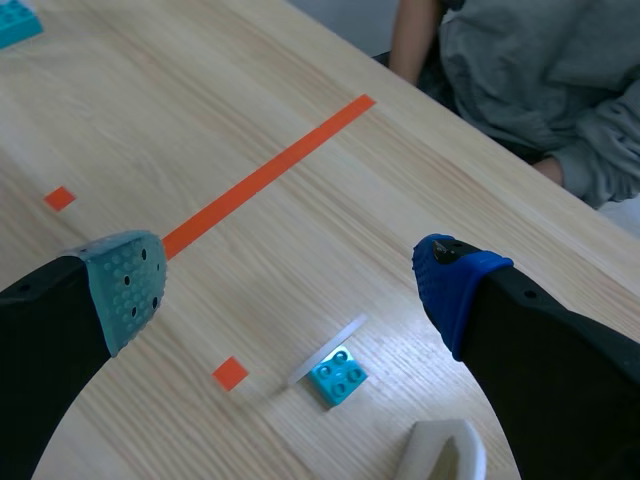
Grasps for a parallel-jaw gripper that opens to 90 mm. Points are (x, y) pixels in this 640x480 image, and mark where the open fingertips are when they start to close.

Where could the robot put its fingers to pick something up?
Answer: [[308, 402], [359, 354]]

